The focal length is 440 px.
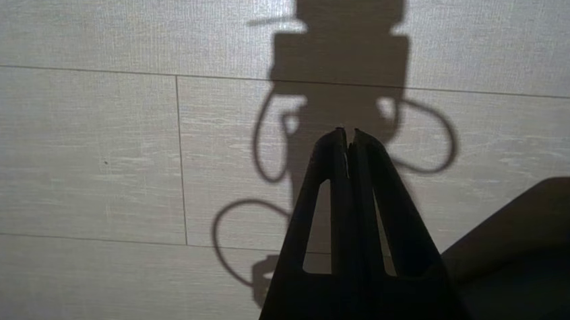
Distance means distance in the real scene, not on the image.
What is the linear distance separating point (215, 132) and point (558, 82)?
13.67 inches

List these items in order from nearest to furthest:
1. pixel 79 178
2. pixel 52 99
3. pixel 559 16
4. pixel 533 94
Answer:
1. pixel 559 16
2. pixel 533 94
3. pixel 52 99
4. pixel 79 178

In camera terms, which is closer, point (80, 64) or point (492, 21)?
point (492, 21)

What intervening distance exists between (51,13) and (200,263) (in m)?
0.304

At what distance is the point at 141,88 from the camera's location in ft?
1.459

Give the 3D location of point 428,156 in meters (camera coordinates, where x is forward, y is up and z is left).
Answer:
(0.450, 0.004, -0.151)

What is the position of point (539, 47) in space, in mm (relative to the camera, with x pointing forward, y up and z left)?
(402, 108, -243)

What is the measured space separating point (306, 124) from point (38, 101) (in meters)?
0.277

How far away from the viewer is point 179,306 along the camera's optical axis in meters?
0.545

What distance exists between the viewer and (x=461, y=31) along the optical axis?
403 mm

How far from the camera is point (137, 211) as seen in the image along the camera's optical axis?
0.498m

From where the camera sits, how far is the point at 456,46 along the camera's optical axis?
408 millimetres

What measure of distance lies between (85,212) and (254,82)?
0.249 metres

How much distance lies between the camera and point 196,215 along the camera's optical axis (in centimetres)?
49.4

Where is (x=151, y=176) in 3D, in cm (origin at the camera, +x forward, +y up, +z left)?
(48.0, -1.8, 14.5)

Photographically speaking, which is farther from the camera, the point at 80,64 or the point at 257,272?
the point at 257,272

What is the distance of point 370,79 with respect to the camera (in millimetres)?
426

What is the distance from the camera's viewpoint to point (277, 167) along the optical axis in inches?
18.31

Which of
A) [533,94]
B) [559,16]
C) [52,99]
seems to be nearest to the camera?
[559,16]

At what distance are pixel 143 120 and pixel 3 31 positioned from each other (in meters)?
0.154

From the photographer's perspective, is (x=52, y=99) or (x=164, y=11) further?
(x=52, y=99)

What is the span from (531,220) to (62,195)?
52.4 cm

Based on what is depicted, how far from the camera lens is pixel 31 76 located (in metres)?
0.449
